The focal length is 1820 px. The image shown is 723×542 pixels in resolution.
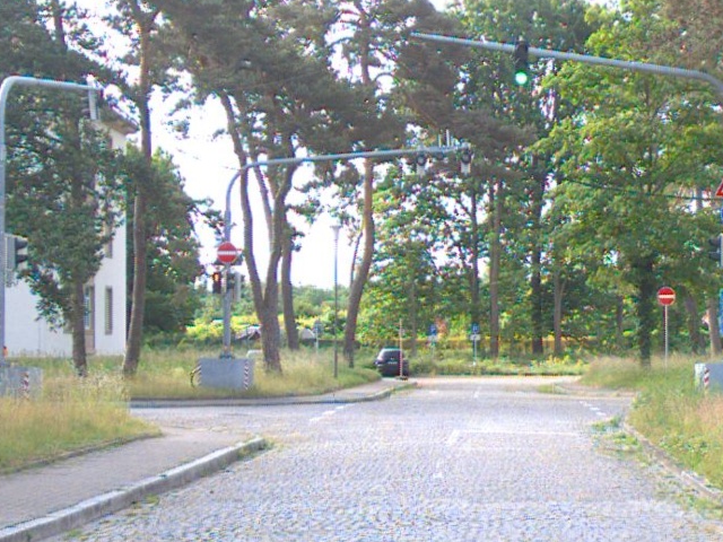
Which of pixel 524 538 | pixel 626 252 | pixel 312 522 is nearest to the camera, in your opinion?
pixel 524 538

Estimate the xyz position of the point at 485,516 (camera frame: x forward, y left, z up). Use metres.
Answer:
(15.95, -1.08, -2.06)

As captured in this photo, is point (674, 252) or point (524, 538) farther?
point (674, 252)

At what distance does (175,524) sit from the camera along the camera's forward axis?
1636cm

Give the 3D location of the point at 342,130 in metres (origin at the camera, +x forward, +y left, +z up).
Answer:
(58.12, 0.57, 4.21)

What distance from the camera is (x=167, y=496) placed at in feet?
65.6

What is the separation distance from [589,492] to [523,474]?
7.54ft

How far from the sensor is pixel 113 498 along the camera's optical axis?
708 inches

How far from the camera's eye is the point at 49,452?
75.3 ft

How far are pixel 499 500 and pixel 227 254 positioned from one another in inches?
1415

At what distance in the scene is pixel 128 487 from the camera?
19.6 m

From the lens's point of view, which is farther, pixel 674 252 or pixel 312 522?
pixel 674 252

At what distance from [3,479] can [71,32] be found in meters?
32.5

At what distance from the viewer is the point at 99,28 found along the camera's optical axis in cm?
5369

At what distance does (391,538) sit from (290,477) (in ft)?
26.3

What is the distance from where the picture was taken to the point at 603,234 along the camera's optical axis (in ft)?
207

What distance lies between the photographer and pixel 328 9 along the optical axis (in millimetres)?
78888

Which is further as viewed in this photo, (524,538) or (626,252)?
(626,252)

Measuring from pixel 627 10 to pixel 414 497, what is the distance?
4856 centimetres

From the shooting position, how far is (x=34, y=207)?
5034 cm

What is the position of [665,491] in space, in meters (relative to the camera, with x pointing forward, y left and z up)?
(19.98, -3.37, -2.34)

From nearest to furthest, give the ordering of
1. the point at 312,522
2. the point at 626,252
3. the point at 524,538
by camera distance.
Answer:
the point at 524,538, the point at 312,522, the point at 626,252

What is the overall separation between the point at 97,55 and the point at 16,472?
31.9m
